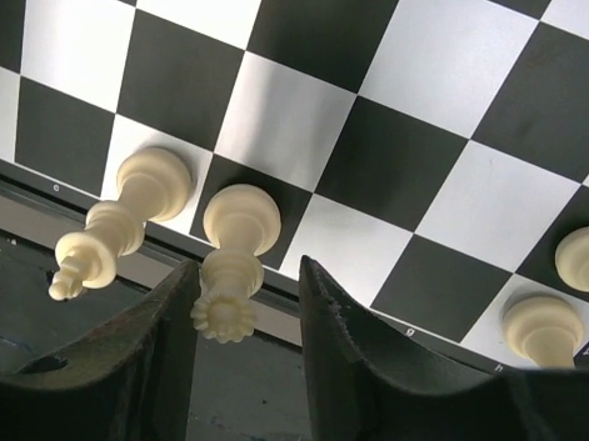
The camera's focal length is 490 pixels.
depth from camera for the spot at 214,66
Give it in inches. Somewhere near 5.7 inches.
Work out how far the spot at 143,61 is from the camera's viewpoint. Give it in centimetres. It's about 14.8 centimetres away.
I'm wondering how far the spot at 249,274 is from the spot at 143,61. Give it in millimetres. 74 millimetres
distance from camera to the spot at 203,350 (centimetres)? 23.0 centimetres or so.
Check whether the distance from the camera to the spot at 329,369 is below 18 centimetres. yes
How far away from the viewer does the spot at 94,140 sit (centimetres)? Close to 16.5 centimetres.
